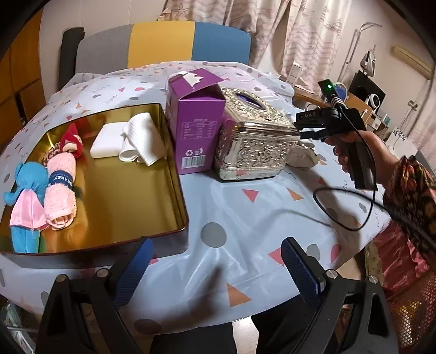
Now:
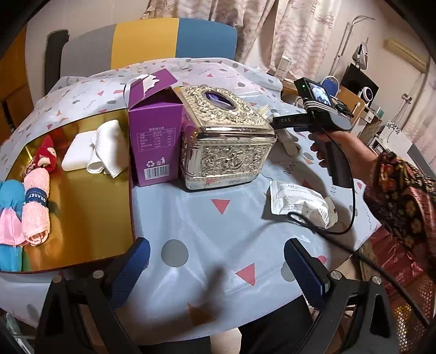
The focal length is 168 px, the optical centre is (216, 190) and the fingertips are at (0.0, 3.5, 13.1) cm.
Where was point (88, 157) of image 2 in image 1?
[120, 145]
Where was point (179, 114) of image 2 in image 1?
[222, 109]
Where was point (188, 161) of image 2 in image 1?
[226, 151]
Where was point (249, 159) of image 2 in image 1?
[277, 154]
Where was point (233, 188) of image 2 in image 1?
[259, 180]
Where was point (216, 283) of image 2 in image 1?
[251, 264]
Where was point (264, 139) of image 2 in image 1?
[290, 137]
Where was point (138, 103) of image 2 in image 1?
[187, 95]
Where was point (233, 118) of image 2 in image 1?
[266, 116]
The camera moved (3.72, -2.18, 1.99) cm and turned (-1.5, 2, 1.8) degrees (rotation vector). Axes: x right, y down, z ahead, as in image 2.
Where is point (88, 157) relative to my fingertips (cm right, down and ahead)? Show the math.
Match in image 1: (120, 145)
Lens distortion: too large to triangulate
Depth: about 21.0 cm
Right of the camera: about -20.7 cm
Down from the camera: about -5.3 cm
Offset = (right, down, depth) - fingertips = (-20.7, -5.3, 21.0) - (0.0, 3.5, 13.1) = (-20.7, -8.8, 7.9) cm
Between the fingers? no
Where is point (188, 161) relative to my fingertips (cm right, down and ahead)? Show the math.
Match in image 1: (226, 151)
Lens distortion: small
Without the rotation = (226, 151) rotated by (1.5, -2, -1.8) degrees = (219, 146)
Shift in x = 219 - 188 = 31 px
Pixels from centre = 219 - 216 = 3 px
Depth = (focal length * move right - pixels from centre * move ahead) / shift = (168 * 3.72 - 3 * 1.99) / 31 = (624.96 - 5.97) / 31 = 618.99 / 31 = 20.0 cm
Right of the camera: about -3.5 cm
Down from the camera: about -3.6 cm
Offset = (right, down, depth) - fingertips = (-3.5, -3.6, 20.0) - (0.0, 3.5, 13.1) = (-3.5, -7.1, 6.9) cm
Between the fingers? no
